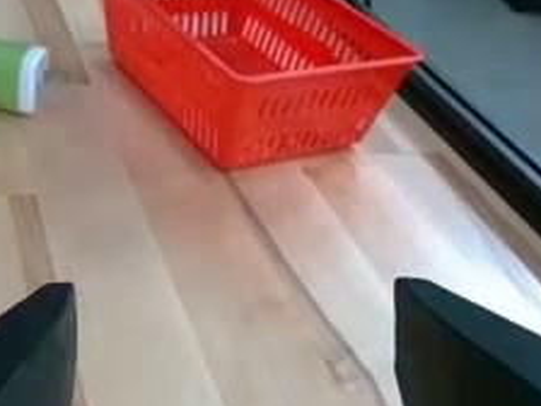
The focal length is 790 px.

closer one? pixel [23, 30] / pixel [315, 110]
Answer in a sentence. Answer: That's pixel [315, 110].
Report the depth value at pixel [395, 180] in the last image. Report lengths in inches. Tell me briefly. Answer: Approximately 15.8 in.
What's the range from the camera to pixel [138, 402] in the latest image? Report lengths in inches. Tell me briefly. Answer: Close to 10.0 in.
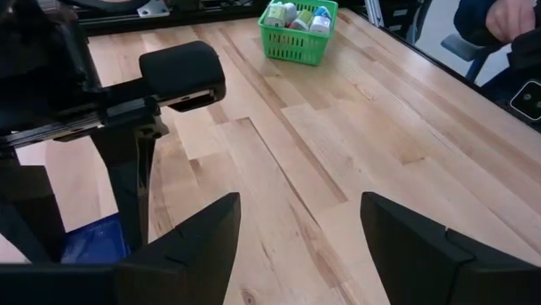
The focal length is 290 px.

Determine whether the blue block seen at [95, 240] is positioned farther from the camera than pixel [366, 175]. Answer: No.
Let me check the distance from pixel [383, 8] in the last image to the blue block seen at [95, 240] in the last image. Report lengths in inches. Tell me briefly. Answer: Estimated: 29.8 in.
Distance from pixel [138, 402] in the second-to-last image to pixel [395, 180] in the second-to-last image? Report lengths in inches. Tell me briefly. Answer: 7.7 in
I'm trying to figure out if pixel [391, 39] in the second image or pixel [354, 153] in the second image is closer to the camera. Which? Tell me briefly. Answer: Closer: pixel [354, 153] in the second image
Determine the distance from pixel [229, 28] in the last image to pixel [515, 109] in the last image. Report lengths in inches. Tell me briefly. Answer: About 18.8 in.
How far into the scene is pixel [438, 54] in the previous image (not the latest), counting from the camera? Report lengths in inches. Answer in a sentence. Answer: Its depth is about 111.4 in.
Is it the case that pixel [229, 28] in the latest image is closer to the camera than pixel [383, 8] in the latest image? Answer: Yes.
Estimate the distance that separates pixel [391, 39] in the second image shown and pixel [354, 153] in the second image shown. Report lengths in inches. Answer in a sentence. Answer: It comes to 13.4 in.
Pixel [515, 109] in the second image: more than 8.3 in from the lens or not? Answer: Yes.
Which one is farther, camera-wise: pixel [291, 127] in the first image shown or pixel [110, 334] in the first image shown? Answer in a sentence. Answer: Pixel [291, 127] in the first image shown is further.
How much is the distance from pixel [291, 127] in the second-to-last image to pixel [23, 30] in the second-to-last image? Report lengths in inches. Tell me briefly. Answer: ~7.4 in
